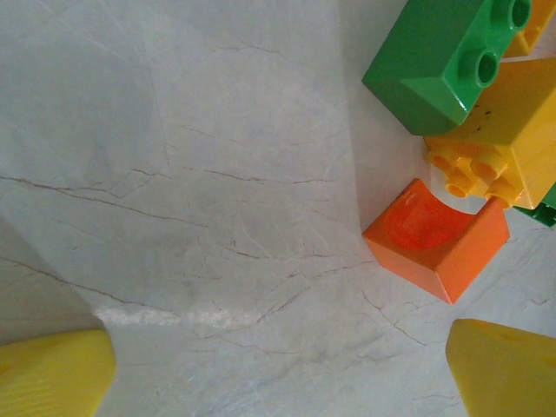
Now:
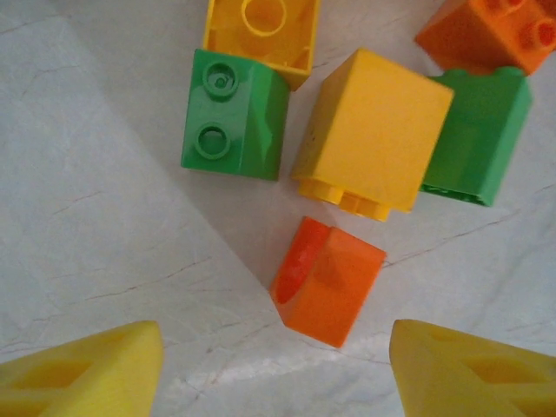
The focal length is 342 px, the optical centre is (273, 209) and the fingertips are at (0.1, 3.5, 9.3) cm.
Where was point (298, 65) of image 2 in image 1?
[527, 38]
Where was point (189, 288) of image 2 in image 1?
[305, 204]
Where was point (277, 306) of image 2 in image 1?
[384, 251]
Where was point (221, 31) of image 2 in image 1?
out of view
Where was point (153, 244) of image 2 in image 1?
[298, 141]
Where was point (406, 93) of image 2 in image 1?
out of view
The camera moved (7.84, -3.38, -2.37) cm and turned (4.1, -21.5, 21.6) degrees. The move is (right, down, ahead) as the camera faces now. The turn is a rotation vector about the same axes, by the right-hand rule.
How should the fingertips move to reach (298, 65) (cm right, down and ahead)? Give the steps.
Match in image 1: (527, 38)
Lens distortion: small
Without the rotation = (527, 38) rotated by (-4.1, 21.5, -21.6) degrees = (659, -133)
Shift in x = 659 - 298 = 361 px
Pixels from centre = 659 - 273 = 386 px
Depth = (focal length · move right - pixels from centre · move ahead) / shift = (342 · 7.84 - 386 · (-2.37)) / 361 = (2681.28 - (-914.82)) / 361 = 3596.1 / 361 = 10.0 cm
Right of the camera = (x - centre x) · depth / focal length = (298 - 273) · 10.0 / 342 = 0.7 cm
Down from the camera = (y - centre y) · depth / focal length = (65 - 209) · 10.0 / 342 = -4.2 cm
From the fingertips = (right, down, depth) - fingertips = (0.7, -4.2, 10.0) - (0.1, 3.5, 9.3) = (0.6, -7.7, 0.7) cm
Would the fingertips close on that exact spot? no
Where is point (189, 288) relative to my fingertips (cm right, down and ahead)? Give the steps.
Match in image 1: (305, 204)
Lens distortion: small
Without the rotation = (305, 204) rotated by (-4.1, 21.5, -21.6) degrees = (443, 190)
Shift in x = 443 - 189 = 254 px
Pixels from centre = 443 - 273 = 170 px
Depth = (focal length · move right - pixels from centre · move ahead) / shift = (342 · 7.84 - 170 · (-2.37)) / 254 = (2681.28 - (-402.9)) / 254 = 3084.18 / 254 = 12.1 cm
Right of the camera = (x - centre x) · depth / focal length = (189 - 273) · 12.1 / 342 = -3.0 cm
Down from the camera = (y - centre y) · depth / focal length = (288 - 209) · 12.1 / 342 = 2.8 cm
From the fingertips = (right, down, depth) - fingertips = (-3.0, 2.8, 12.1) - (0.1, 3.5, 9.3) = (-3.1, -0.7, 2.8) cm
Would the fingertips close on that exact spot? no
